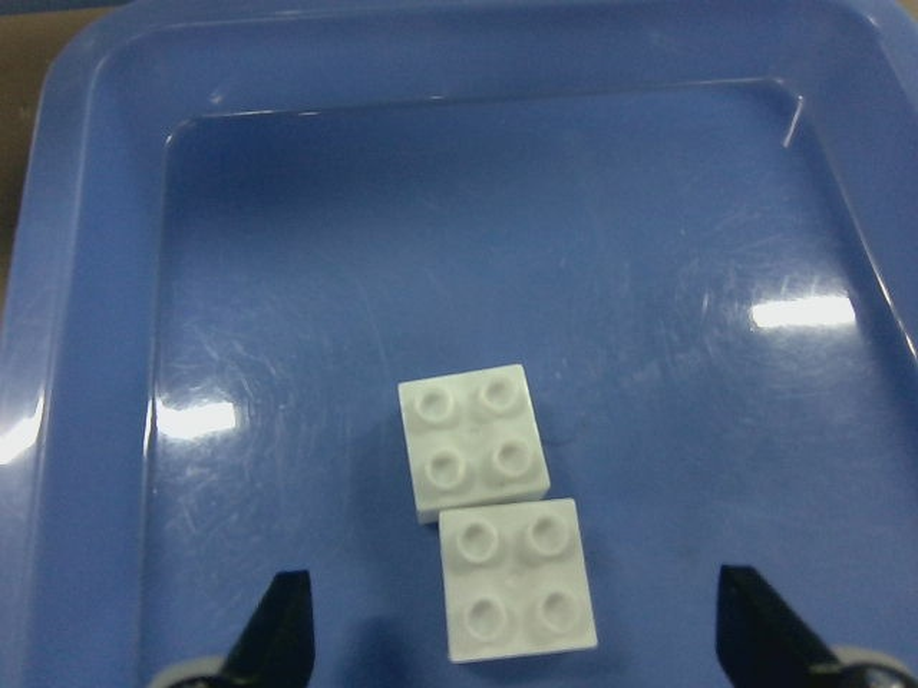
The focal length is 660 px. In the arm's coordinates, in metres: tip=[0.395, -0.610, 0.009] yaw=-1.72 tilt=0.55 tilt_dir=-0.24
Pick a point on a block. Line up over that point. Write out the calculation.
Block: pixel (514, 569)
Where the gripper would land: (512, 588)
Gap right in the image ≈ -0.001 m
Gap up in the image ≈ 0.002 m
Image right, in the arm's axes = (cos(yaw), sin(yaw)) = (cos(-1.72), sin(-1.72)) = (-0.149, -0.989)
Image up, in the arm's axes = (-sin(yaw), cos(yaw)) = (0.989, -0.149)
Move = gap right × image right + gap up × image up = -0.001 × (-0.149, -0.989) + 0.002 × (0.989, -0.149) = (0.002, 0.001) m
Target = tip + move = (0.395, -0.610) + (0.002, 0.001) = (0.397, -0.609) m
Distance to move = √(0.002² + 0.001²) = 0.002 m
Lined up already (within 0.02 m)? 0.002 < 0.02, so yes
